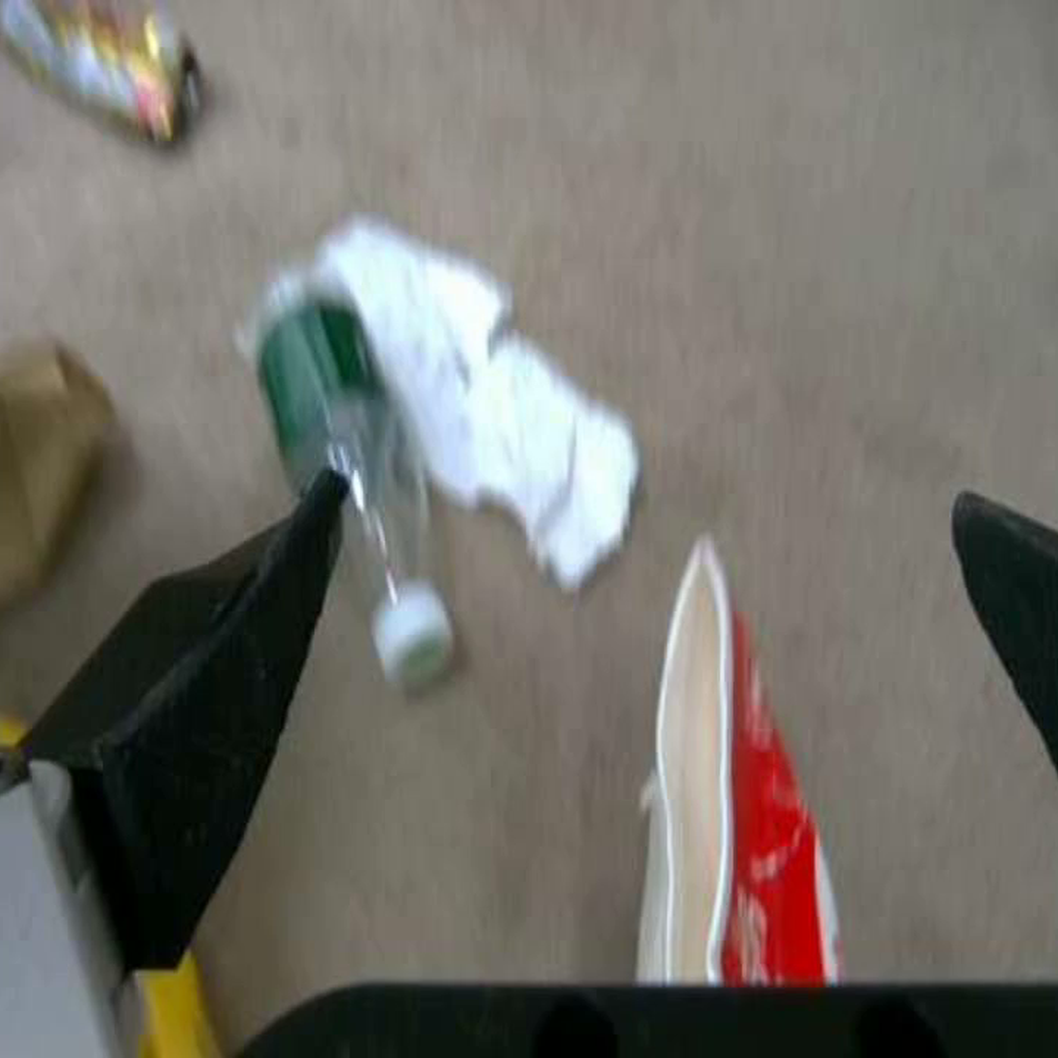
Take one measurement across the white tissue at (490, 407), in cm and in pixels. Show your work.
Actual size: about 21.9 cm
Endpoints: (331, 236), (619, 545)
Size in the image = sqrt((619 - 331)^2 + (545 - 236)^2) = 422 px
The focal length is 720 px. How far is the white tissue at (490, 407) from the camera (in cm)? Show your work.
Distance = focal length * actual size / size in the image = 720 * 21.9 / 422 = 37.4 cm
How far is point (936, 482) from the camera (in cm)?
35.9
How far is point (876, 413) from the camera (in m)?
0.380
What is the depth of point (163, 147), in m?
0.466
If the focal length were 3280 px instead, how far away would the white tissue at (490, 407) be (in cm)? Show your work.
Distance = focal length * actual size / size in the image = 3280 * 21.9 / 422 = 170.2 cm
